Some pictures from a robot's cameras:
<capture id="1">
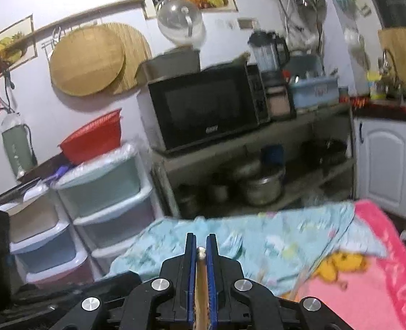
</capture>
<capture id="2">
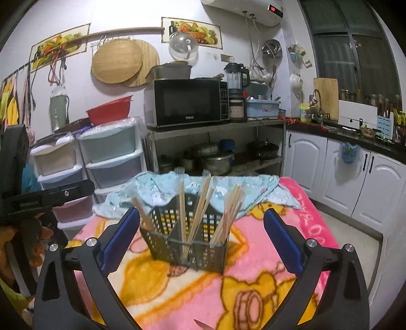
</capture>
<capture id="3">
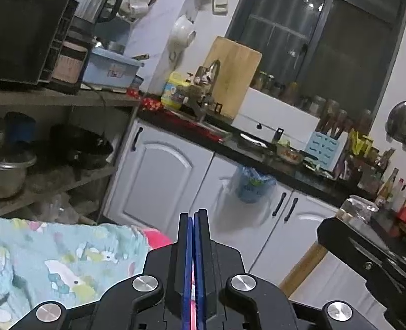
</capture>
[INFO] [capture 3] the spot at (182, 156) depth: 1453mm.
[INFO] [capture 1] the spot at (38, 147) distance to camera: 884mm.
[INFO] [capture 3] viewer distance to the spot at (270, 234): 1438mm.
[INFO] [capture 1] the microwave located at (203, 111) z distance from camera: 791mm.
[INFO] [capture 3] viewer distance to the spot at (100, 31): 1143mm.
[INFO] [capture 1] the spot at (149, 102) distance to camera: 773mm.
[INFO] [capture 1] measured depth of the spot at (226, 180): 1105mm.
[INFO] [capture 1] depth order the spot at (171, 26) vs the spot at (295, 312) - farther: The spot at (171, 26).
